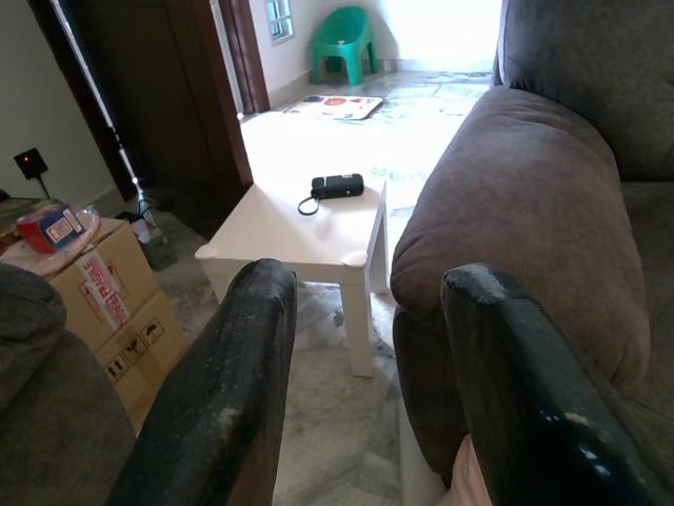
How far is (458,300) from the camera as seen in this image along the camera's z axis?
0.303ft

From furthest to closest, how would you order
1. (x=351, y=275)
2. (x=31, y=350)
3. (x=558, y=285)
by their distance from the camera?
1. (x=351, y=275)
2. (x=31, y=350)
3. (x=558, y=285)

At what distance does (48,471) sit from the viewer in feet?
1.805

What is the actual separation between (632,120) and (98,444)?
3.267 ft

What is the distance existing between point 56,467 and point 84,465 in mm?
46

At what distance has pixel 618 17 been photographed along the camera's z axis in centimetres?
69.8

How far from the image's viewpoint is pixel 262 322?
0.070 meters

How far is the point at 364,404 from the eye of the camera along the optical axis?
94.5cm

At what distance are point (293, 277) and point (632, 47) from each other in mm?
849

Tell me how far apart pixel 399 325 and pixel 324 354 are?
57.9cm

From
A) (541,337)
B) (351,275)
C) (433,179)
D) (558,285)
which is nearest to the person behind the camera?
(541,337)

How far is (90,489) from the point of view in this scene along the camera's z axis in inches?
24.21

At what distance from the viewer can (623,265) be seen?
451mm

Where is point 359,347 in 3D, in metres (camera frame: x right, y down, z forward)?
(0.049, 0.215, 0.932)

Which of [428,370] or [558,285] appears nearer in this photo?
[558,285]

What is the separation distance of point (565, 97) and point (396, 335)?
55.0 cm

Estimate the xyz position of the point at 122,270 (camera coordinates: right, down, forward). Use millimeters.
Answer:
(-438, 44, 869)

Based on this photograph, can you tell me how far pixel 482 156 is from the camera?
57.3 centimetres

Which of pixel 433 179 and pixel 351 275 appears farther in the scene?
pixel 351 275

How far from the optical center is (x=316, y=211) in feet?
3.063

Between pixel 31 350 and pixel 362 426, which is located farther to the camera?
pixel 362 426

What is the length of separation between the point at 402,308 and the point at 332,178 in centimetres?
58.7

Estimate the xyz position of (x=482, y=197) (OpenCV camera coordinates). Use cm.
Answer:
(16.5, -5.8, 48.1)
